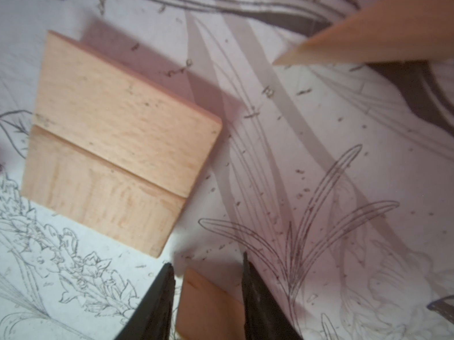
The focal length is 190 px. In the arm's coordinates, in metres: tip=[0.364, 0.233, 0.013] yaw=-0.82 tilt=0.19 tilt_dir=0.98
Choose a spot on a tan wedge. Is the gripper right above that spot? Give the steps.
Tan wedge: at (208, 306)
Where the gripper would land: (209, 269)
Error right in the image ≈ 0.000 m
Error up in the image ≈ -0.008 m
Image right, in the arm's axes = (cos(yaw), sin(yaw)) = (cos(-0.82), sin(-0.82)) = (0.682, -0.731)
Image up, in the arm's axes = (-sin(yaw), cos(yaw)) = (0.731, 0.682)
Move = error right * image right + error up * image up = 0.000 * (0.682, -0.731) + (-0.008) * (0.731, 0.682) = (-0.006, -0.005) m
Target = tip + move = (0.364, 0.233) + (-0.006, -0.005) = (0.358, 0.228) m
Distance to move = sqrt((-0.006)^2 + (-0.005)^2) = 0.008 m
Lined up (within 0.02 m)? 0.008 < 0.02, so yes
